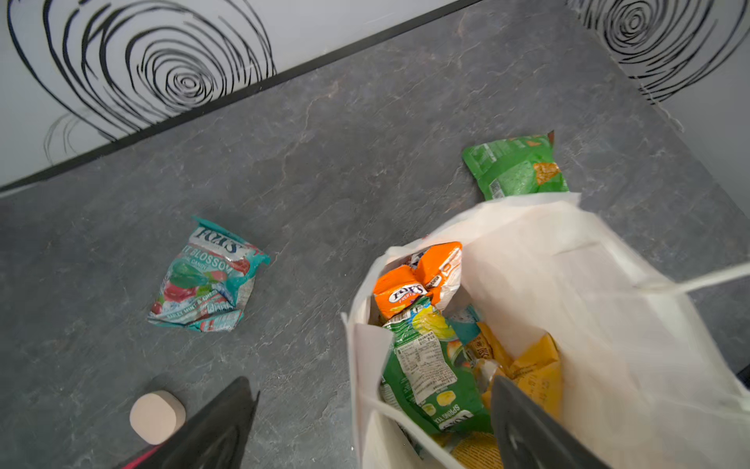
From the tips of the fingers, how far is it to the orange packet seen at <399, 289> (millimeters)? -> Roughly 167 mm.
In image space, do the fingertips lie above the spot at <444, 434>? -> Yes.
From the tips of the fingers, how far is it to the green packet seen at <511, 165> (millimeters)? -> Roughly 369 mm.
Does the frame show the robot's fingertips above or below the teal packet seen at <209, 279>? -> Below.
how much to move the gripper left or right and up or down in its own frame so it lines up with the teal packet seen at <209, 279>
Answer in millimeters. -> 202 mm left, 101 mm down.
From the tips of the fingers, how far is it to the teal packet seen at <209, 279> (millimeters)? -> Roughly 305 mm.
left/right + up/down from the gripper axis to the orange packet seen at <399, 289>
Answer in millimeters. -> 27 mm right, 72 mm down.
